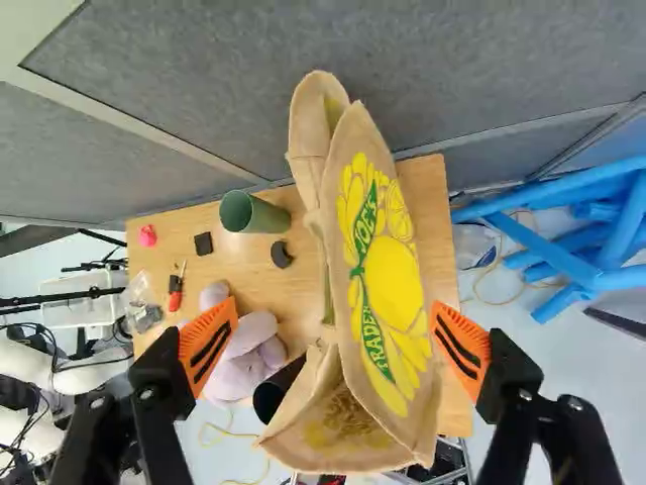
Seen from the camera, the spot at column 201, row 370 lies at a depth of 131 millimeters.
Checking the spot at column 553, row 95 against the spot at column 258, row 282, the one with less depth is the spot at column 553, row 95.
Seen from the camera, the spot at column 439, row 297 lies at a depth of 523 millimeters.
